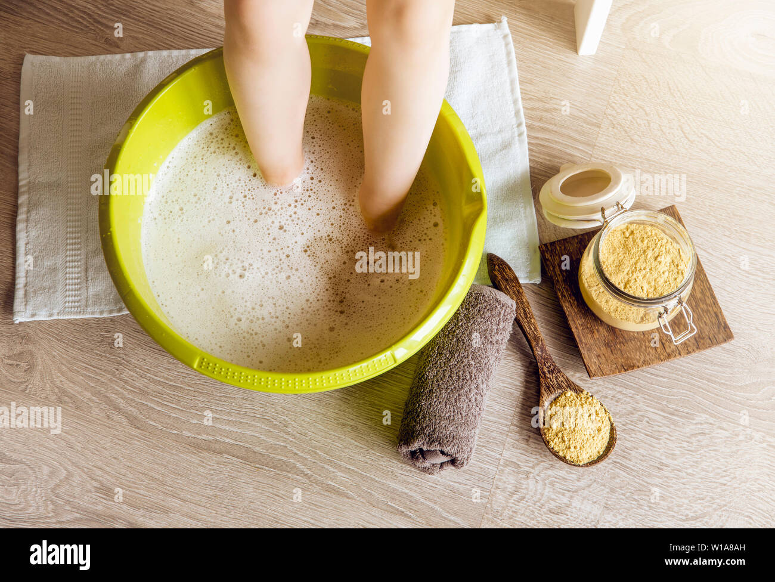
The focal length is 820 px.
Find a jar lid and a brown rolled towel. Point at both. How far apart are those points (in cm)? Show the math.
Jar lid: at (585, 194), depth ≈ 77.3 cm
Brown rolled towel: at (456, 383), depth ≈ 71.3 cm
Offset in the image plane ≈ 21.2 cm
Depth offset = 77.3 − 71.3 = 6.0 cm
Distance = √(offset in the image plane² + depth offset²) = √(21.2² + 6.0²) = 22.0 cm
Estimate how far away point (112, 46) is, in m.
0.83
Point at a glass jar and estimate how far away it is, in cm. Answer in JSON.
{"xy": [631, 304], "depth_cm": 70.9}
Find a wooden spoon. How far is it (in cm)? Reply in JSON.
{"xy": [539, 352], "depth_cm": 75.3}
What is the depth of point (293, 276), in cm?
74.2
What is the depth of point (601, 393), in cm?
76.2
